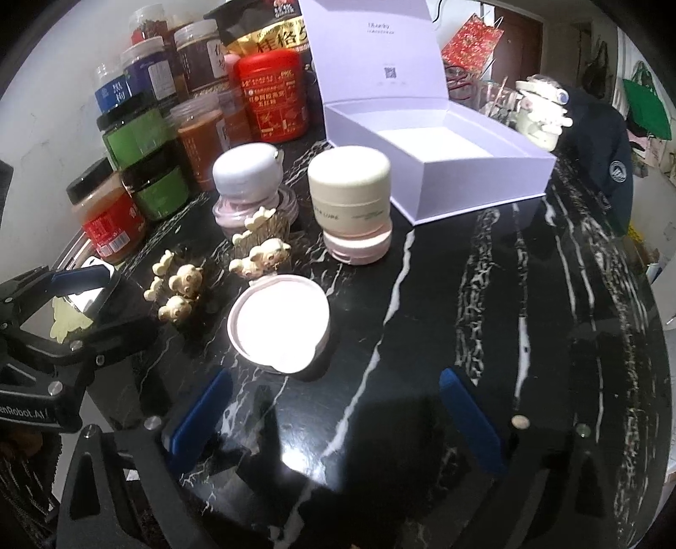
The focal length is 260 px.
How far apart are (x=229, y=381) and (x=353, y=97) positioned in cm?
37.5

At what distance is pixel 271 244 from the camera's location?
0.480 ft

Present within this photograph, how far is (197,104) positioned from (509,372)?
365 mm

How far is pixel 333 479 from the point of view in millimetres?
106

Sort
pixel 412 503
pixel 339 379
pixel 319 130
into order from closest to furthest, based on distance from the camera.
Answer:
pixel 412 503, pixel 339 379, pixel 319 130

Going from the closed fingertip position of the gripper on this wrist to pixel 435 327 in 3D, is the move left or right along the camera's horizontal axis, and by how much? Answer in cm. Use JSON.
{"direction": "right", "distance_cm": 6.2}

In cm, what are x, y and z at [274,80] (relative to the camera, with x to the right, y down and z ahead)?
(-8.2, -29.0, 25.9)

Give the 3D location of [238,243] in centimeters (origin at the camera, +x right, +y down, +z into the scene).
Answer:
(-6.7, -3.3, 16.9)

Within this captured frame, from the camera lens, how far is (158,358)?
0.152 m

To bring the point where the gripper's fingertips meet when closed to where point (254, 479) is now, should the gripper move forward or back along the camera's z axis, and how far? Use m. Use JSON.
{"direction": "back", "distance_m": 0.022}

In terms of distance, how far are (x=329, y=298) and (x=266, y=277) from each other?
0.044 meters

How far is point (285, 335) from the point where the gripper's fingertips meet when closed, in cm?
3.2

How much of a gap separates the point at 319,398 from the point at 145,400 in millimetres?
123

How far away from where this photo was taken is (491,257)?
0.183m

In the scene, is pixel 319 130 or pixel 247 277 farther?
pixel 319 130

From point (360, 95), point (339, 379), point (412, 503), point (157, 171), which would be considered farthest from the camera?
point (360, 95)

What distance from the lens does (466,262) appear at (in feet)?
0.596

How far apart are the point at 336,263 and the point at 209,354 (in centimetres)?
11.1

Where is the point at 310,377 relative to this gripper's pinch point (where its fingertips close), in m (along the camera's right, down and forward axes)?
(-0.015, 0.012, 0.012)

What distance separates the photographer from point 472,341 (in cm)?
14.4

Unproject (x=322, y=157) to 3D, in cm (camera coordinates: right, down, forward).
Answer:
(-0.8, -8.9, 15.4)

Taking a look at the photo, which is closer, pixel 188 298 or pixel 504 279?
pixel 188 298

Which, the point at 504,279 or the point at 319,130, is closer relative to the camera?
the point at 504,279

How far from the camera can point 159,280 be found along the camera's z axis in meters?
0.147

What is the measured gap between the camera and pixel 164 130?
0.652ft

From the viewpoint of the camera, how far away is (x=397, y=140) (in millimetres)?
318

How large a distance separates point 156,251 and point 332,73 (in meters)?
0.319
